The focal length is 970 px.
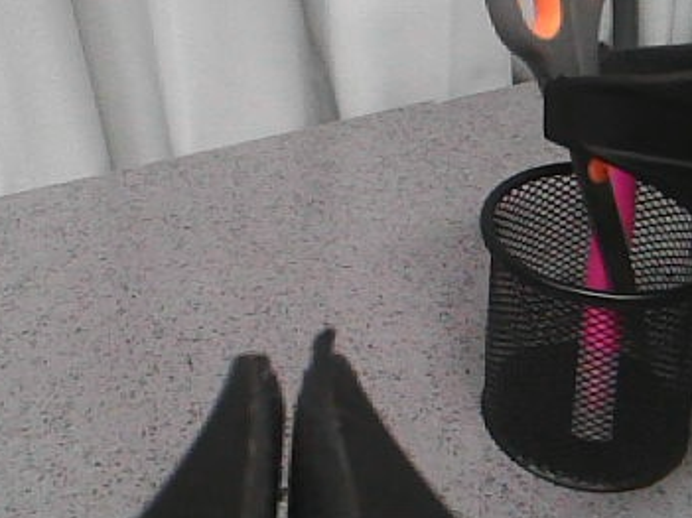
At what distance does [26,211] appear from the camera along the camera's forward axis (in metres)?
0.553

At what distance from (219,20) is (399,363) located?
0.786 ft

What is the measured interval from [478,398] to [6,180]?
1.007ft

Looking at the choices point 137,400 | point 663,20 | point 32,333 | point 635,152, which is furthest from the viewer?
point 663,20

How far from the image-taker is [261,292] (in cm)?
49.1

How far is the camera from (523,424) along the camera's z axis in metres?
0.390

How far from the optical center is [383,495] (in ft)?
0.275

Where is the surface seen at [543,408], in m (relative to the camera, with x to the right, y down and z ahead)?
(0.073, 0.055, 0.379)

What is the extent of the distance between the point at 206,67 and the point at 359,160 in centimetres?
10.9

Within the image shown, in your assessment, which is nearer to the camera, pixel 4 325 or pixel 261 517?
pixel 261 517

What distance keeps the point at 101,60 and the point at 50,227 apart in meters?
0.108

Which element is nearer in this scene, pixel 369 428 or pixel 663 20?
pixel 369 428

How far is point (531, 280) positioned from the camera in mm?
340

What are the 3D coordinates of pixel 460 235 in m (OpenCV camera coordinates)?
(0.061, -0.013, 0.526)

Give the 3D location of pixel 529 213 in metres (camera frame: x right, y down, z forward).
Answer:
(0.073, -0.018, 0.393)

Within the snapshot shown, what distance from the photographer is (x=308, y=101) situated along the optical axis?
0.629m

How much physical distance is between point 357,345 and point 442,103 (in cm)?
24.6

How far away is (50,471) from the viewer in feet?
1.315

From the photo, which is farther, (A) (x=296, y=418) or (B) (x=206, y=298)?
(B) (x=206, y=298)

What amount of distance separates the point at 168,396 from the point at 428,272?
0.148 m

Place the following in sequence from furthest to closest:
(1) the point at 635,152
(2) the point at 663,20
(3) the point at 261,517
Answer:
(2) the point at 663,20 > (1) the point at 635,152 > (3) the point at 261,517

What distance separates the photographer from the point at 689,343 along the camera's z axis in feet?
1.158

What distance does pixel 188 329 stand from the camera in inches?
18.46
